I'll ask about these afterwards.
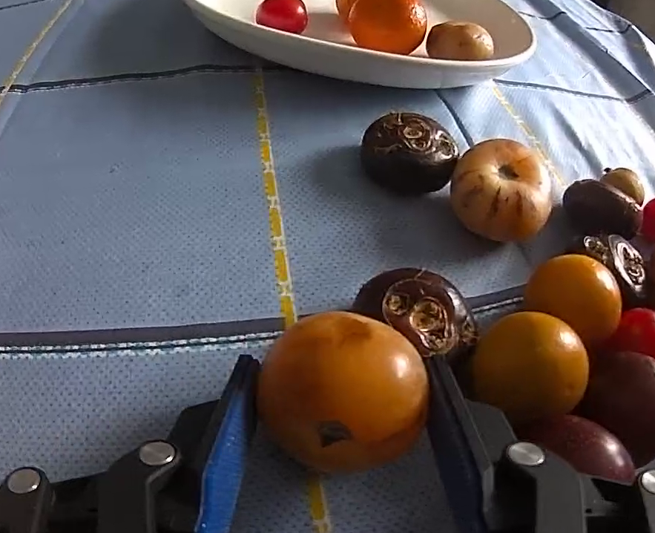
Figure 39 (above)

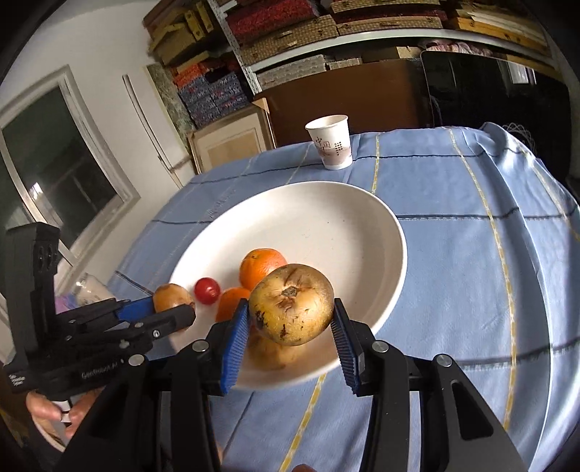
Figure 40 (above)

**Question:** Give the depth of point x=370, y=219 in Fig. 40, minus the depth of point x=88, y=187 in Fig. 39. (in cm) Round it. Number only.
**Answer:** 5

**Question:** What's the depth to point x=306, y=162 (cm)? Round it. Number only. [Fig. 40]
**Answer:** 43

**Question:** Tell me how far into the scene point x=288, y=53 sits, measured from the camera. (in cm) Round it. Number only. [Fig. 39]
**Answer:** 21

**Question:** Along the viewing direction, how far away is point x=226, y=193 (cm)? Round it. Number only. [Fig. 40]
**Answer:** 46

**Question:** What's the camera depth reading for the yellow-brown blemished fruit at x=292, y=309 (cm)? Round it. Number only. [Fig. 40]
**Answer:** 10

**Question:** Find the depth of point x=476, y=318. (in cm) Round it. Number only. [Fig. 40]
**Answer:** 13

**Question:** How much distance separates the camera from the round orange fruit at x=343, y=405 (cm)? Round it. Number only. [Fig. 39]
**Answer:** 10

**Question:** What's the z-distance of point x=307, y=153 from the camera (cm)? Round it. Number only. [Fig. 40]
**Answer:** 45

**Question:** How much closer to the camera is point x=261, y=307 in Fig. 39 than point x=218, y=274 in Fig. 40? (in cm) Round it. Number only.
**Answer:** 11

